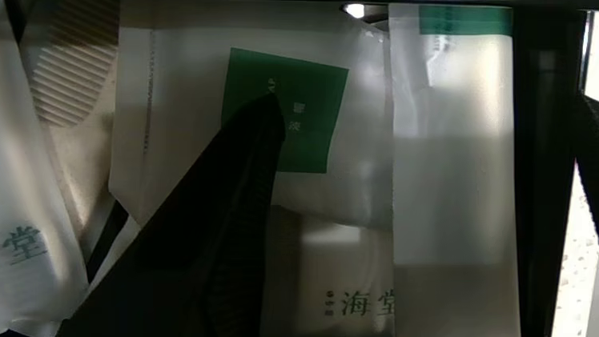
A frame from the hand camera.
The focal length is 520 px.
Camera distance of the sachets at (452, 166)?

4.5 inches

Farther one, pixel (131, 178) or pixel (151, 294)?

pixel (131, 178)

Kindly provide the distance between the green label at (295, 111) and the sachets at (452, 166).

1.6 inches

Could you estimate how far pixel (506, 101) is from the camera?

4.3 inches

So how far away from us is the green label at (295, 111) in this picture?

5.0 inches

